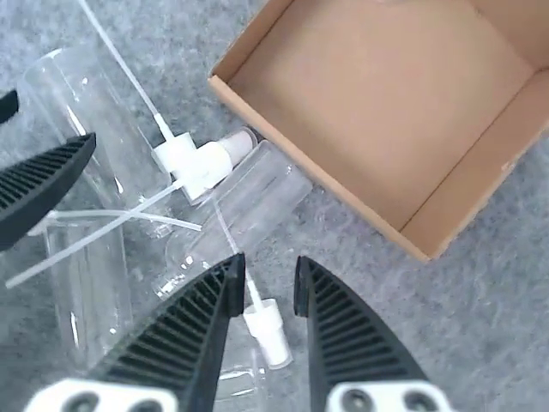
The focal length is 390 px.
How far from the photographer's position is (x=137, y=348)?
9.1 centimetres

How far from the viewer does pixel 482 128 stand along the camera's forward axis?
0.261 meters

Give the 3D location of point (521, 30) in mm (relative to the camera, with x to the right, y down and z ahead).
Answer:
(153, -113, 248)

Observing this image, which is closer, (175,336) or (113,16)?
(175,336)

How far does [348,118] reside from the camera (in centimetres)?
25.5

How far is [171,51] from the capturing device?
240 mm

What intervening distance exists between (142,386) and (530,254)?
27.6cm

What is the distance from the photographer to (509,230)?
266 millimetres

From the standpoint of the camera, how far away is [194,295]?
113mm

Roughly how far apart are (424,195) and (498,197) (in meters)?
0.051

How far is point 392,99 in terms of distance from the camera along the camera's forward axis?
25.7 cm

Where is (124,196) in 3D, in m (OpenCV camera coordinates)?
(-0.101, -0.006, 0.248)

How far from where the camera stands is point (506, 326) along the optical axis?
27.5 centimetres

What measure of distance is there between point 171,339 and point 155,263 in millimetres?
171

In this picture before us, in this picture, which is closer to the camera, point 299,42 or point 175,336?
point 175,336

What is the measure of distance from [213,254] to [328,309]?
0.161m
